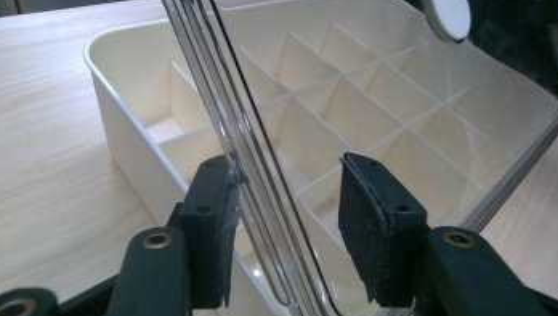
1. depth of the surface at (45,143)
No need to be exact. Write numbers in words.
Twenty-two centimetres.
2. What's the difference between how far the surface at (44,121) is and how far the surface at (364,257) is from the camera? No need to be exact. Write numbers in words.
Fifteen centimetres.
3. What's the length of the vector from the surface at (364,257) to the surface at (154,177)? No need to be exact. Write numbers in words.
Twelve centimetres.
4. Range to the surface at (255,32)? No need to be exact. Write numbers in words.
Twenty-seven centimetres.
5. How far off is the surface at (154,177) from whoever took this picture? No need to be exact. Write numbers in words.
Seventeen centimetres.
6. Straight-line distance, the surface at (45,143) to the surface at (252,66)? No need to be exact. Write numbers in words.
Fifteen centimetres.
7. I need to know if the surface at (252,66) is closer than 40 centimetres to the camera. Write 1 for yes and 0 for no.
1
